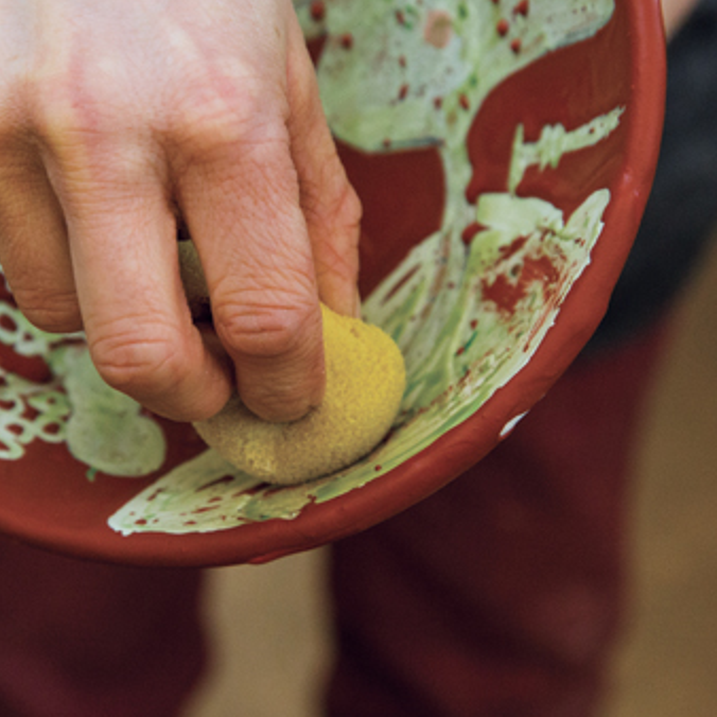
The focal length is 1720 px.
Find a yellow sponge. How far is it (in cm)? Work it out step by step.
Pixel: (325, 423)
Opposite edges: (236, 467), (401, 355)
Size in pixels = sqrt((401 - 236)^2 + (467 - 355)^2) = 199 px
Physical size ≈ 4.6 cm
Depth = focal length * physical size / size in pixels = 1720 * 4.6 / 199 = 39.8 cm
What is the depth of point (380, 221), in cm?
45.7
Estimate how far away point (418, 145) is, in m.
0.456
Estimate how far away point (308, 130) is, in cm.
38.4
